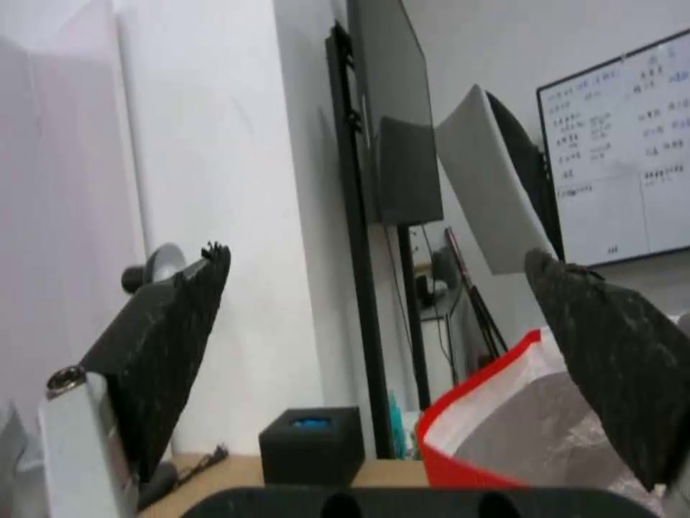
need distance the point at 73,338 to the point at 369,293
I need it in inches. 39.7 in
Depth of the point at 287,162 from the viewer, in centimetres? 86.1 cm
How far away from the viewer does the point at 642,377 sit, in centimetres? 7.4 cm
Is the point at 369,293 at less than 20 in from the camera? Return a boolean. false
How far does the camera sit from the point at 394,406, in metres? 1.082 m
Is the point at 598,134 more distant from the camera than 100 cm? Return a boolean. true
